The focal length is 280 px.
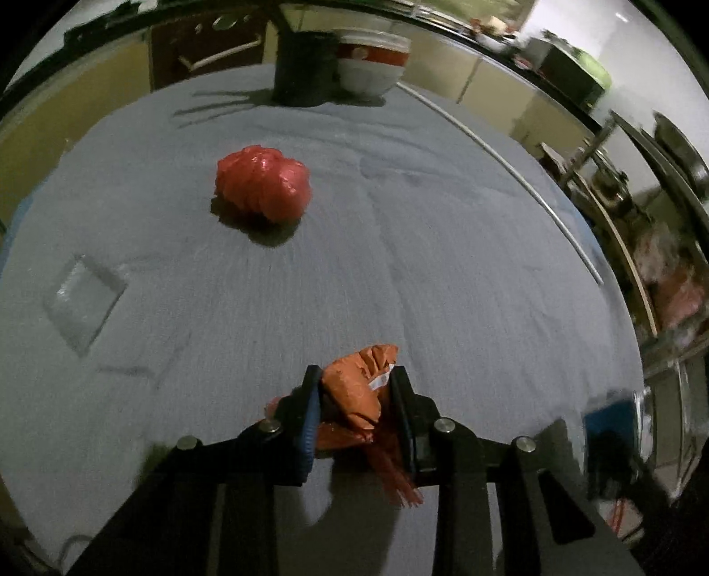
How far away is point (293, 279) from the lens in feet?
0.553

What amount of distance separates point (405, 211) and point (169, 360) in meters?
0.207

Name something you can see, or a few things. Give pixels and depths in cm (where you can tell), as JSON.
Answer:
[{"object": "red crumpled bag", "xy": [263, 188], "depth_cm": 15.9}, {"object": "white thin rod", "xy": [521, 180], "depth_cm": 33.8}, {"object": "dark pot", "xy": [305, 68], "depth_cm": 25.3}, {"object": "red band", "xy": [381, 57]}]

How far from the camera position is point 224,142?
0.227 m

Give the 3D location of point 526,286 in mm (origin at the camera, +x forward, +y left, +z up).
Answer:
(222, -161, 4)

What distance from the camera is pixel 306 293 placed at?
0.166m

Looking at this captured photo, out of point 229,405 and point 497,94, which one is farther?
point 497,94

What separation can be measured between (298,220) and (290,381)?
0.114 m

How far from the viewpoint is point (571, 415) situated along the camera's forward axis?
0.165 meters

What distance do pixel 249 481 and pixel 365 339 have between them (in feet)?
0.373

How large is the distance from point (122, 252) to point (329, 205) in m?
0.166

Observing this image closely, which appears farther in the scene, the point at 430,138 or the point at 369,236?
the point at 430,138

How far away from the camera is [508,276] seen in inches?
8.69

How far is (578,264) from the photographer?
0.920ft

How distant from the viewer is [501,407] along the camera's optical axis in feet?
0.515

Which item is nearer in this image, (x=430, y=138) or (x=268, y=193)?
(x=268, y=193)

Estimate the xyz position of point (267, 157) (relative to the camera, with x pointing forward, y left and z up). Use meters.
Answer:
(0.157, 0.056, 0.085)

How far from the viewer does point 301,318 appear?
0.516 feet
